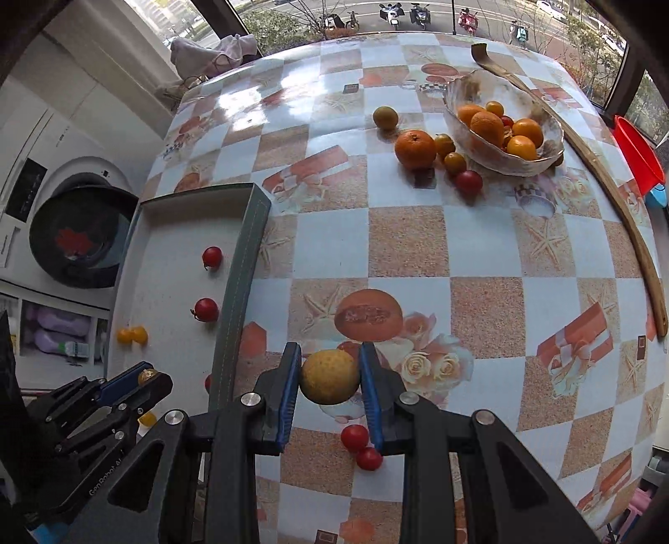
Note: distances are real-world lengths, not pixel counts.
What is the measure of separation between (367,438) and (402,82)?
38.5 cm

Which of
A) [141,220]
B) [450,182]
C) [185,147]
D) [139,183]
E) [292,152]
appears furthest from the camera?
[139,183]

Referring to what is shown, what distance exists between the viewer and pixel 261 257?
23.4 centimetres

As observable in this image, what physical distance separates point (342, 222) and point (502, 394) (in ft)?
0.644

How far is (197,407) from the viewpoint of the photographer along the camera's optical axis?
214 mm

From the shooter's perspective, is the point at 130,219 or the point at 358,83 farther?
the point at 130,219

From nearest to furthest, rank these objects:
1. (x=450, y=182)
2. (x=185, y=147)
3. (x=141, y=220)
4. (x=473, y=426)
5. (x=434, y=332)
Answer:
(x=473, y=426) → (x=434, y=332) → (x=450, y=182) → (x=141, y=220) → (x=185, y=147)

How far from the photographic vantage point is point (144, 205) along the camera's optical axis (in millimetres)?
275

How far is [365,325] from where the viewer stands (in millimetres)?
194

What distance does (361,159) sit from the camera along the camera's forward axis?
22.9cm

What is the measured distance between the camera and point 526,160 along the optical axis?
154 millimetres

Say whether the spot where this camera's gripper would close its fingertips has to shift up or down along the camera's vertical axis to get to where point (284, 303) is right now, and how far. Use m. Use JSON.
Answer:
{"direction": "up", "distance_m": 0.021}

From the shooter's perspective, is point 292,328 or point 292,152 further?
point 292,152

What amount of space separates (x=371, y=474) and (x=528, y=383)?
0.472ft

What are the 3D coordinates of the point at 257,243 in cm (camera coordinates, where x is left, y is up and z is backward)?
(6.6, 4.0, -23.2)

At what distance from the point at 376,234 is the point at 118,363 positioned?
0.366 m

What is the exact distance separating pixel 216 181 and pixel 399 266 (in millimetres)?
241

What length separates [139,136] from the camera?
33.59 inches

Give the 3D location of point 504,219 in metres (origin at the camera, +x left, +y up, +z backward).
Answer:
(-0.152, 0.057, -0.179)

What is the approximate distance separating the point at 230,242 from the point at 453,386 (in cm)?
24.0

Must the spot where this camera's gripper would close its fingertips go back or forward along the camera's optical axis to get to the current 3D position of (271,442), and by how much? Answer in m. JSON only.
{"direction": "back", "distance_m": 0.064}

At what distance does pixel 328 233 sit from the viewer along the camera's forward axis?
0.723ft

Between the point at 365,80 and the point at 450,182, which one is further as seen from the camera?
the point at 365,80

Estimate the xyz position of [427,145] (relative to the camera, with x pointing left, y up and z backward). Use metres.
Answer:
(-0.084, 0.119, -0.183)

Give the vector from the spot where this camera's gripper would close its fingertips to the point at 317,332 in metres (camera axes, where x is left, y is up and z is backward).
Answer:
(0.010, 0.000, -0.074)

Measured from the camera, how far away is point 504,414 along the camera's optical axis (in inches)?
5.74

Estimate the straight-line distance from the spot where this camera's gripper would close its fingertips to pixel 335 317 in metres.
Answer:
0.074
